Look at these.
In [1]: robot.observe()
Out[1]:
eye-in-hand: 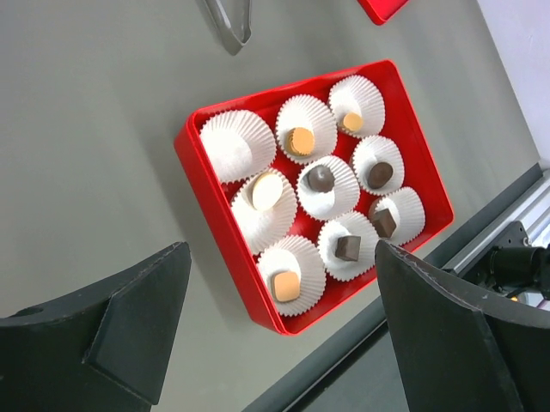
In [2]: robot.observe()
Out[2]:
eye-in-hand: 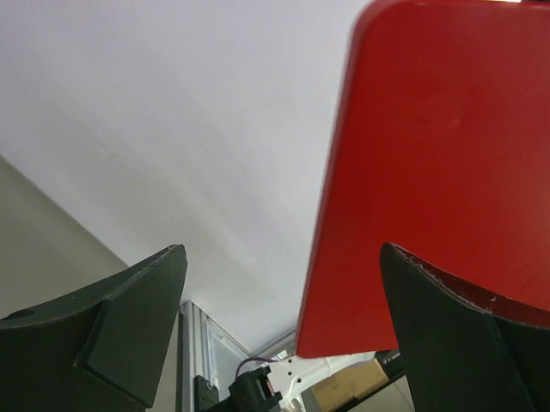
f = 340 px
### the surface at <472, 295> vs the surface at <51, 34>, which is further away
The more distant is the surface at <51, 34>.

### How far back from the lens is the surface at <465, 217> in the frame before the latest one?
489 mm from the camera.

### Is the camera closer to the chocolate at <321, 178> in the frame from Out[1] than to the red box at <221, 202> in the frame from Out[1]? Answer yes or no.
No

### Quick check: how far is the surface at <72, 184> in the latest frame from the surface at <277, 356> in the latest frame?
It comes to 699 mm.

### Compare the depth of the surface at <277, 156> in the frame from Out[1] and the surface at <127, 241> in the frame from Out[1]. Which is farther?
The surface at <277, 156> in the frame from Out[1] is the more distant one.

